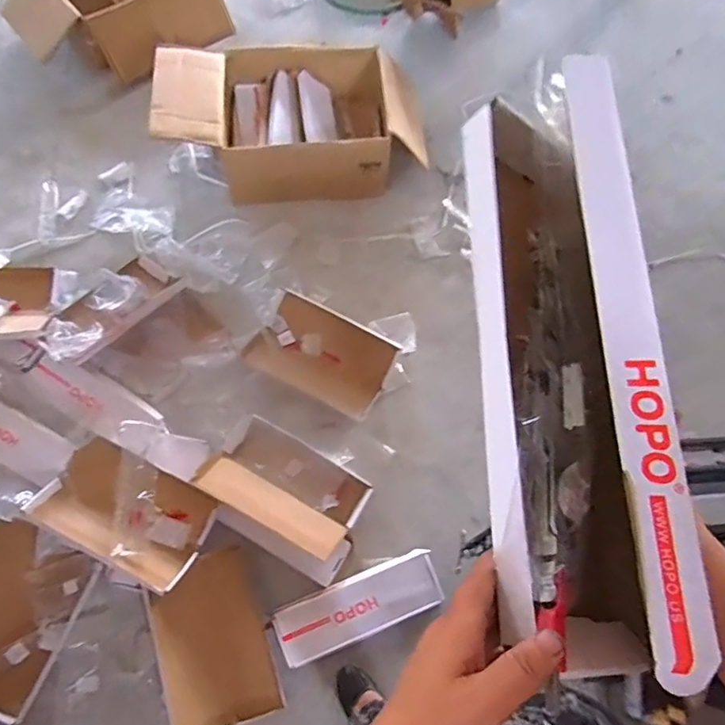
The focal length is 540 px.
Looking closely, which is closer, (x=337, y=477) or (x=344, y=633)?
(x=344, y=633)

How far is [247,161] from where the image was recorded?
1.921 m

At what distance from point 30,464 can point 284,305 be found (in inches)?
33.40

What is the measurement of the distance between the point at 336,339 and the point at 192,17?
65.04 inches

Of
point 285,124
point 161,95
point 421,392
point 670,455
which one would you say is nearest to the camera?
point 670,455

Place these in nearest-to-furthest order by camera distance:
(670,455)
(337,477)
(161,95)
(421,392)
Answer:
(670,455)
(337,477)
(421,392)
(161,95)

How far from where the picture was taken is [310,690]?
4.034ft

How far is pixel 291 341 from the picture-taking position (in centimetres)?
172.8

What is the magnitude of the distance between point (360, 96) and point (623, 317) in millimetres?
2095

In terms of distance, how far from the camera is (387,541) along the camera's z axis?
55.09 inches

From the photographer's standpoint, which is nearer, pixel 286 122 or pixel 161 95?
pixel 161 95

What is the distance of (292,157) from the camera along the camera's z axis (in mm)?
1931

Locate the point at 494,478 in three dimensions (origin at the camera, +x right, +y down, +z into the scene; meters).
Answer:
(0.085, 0.077, 0.348)

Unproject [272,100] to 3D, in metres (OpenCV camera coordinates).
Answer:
(-0.339, -0.955, 2.130)

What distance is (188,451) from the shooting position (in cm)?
144.8

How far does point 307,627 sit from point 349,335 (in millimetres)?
848

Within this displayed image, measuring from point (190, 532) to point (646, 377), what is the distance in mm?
1275

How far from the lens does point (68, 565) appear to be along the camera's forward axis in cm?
129.8

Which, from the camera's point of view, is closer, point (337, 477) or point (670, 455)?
point (670, 455)

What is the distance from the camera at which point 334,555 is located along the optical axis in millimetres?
1360

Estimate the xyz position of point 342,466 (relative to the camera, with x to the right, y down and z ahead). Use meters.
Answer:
(-0.059, 0.298, 1.497)

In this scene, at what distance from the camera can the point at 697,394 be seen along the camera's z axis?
1961mm

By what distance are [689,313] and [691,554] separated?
6.249ft
